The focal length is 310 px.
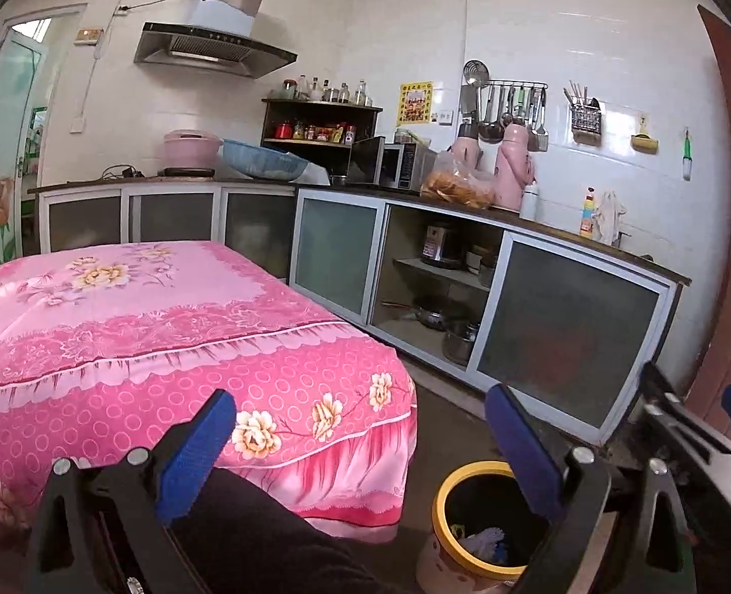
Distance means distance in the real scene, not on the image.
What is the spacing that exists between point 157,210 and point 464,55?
6.125 feet

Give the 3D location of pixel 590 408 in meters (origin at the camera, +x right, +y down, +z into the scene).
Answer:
(0.754, 0.368, 0.790)

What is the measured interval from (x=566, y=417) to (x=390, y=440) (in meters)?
0.834

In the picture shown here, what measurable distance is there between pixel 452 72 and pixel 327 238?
1.273 metres

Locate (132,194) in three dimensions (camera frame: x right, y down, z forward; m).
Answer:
(-0.990, -0.447, 1.003)

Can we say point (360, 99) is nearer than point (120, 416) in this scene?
No

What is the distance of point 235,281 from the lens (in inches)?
21.23

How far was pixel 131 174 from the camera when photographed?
1.245 meters

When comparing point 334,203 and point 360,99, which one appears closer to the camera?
point 334,203

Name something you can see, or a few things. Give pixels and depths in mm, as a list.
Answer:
- pink-covered table (132, 324): 315 mm

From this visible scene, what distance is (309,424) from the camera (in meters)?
0.282

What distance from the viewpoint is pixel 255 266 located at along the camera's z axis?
65.5 cm

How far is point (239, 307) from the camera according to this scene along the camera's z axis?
1.431ft

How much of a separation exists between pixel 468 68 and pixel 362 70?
0.918 m

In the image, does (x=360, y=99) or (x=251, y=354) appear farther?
(x=360, y=99)

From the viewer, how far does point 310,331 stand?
1.310ft

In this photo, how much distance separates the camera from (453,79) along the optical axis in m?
1.463

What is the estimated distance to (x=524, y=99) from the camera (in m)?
1.219
